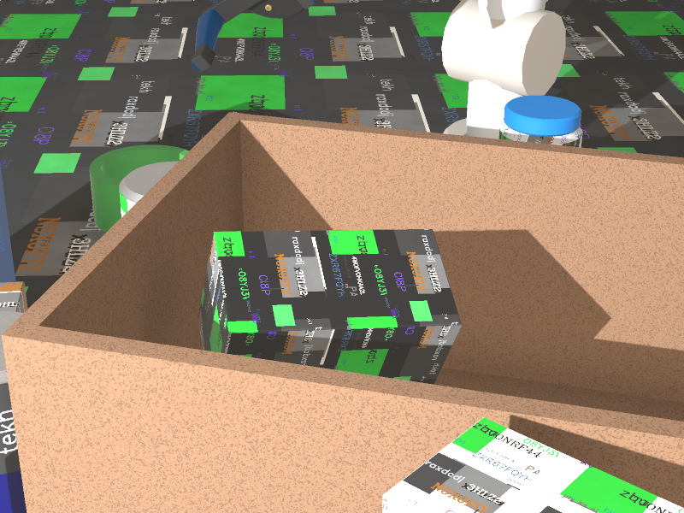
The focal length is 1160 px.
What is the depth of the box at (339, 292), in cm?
62.8
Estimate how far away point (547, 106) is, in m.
0.97
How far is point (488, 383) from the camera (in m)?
0.79
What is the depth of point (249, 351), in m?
0.59
